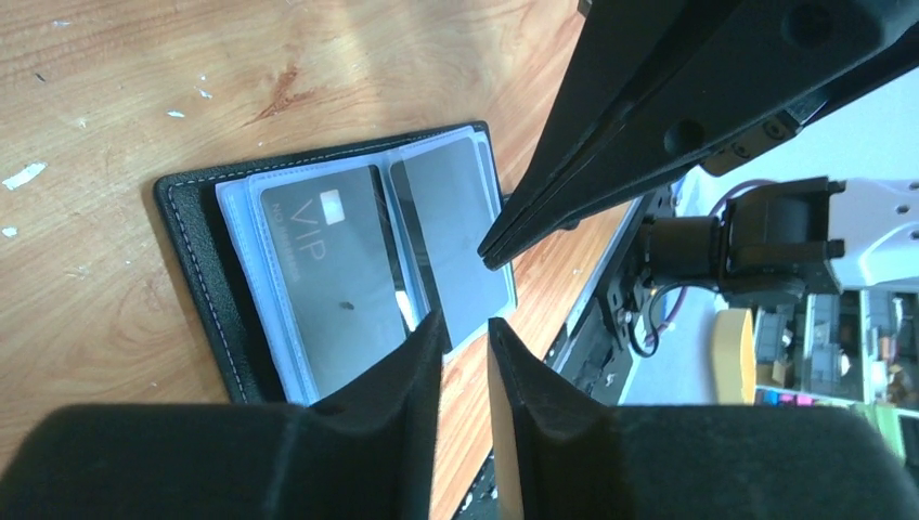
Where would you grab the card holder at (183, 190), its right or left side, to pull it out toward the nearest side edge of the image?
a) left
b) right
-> a
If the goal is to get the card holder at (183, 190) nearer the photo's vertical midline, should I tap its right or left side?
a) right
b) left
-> b
